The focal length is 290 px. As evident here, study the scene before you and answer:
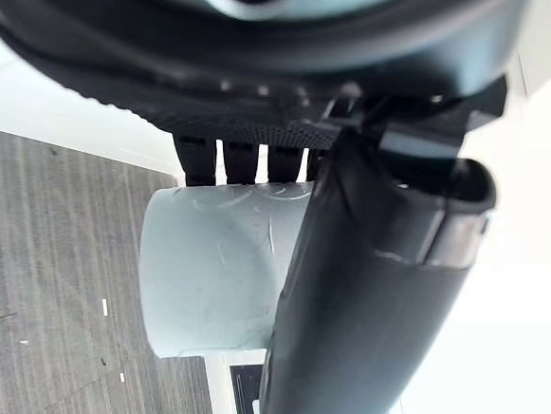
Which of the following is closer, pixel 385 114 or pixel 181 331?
pixel 385 114

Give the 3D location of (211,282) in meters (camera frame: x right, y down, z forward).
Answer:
(-0.021, 0.025, 0.097)

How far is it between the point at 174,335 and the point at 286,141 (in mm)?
74

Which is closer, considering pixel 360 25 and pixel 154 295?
pixel 360 25

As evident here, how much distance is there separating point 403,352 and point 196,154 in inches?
4.11

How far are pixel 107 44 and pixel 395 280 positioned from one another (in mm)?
61

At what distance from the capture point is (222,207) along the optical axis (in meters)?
0.106

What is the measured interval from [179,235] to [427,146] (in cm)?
8.2

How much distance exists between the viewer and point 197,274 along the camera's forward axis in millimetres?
98

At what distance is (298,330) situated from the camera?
6.9cm

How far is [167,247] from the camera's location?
10.1 centimetres

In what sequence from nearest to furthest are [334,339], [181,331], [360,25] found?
[360,25]
[334,339]
[181,331]

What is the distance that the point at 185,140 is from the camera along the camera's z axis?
120mm

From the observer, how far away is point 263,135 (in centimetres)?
8.9

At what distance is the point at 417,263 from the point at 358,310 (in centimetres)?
1.6

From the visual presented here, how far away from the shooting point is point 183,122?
84mm

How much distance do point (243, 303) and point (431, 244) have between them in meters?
0.065

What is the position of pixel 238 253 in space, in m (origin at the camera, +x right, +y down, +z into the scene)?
(-0.013, 0.016, 0.099)

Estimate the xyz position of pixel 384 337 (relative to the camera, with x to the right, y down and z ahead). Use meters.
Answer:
(0.023, 0.027, 0.059)

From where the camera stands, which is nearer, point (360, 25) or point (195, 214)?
point (360, 25)

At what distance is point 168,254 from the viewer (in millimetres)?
100

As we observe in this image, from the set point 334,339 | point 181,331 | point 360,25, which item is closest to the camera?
point 360,25

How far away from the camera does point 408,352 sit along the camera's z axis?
2.36 inches
